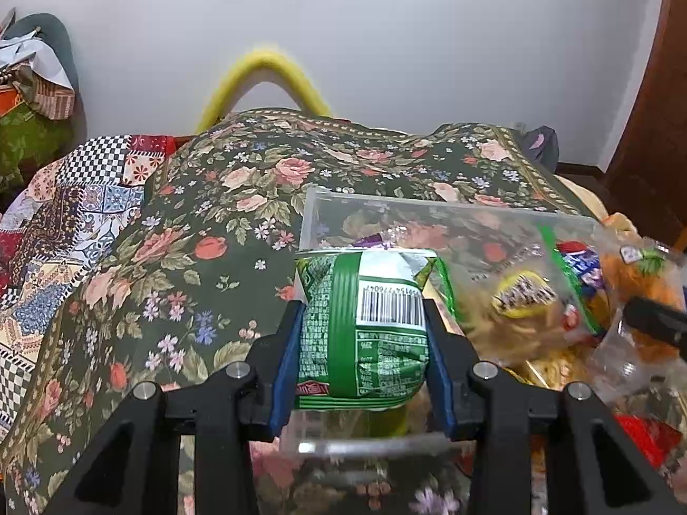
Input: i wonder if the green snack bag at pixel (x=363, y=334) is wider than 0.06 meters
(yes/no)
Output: No.
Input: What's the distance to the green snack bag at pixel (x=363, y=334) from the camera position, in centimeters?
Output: 9.5 centimeters.
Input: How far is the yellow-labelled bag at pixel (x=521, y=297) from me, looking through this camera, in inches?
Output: 6.2 inches.
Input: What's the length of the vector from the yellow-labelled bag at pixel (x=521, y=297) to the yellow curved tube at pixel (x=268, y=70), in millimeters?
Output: 1263 millimeters.
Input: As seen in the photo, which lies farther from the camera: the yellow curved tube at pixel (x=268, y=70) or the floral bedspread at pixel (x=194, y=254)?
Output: The yellow curved tube.
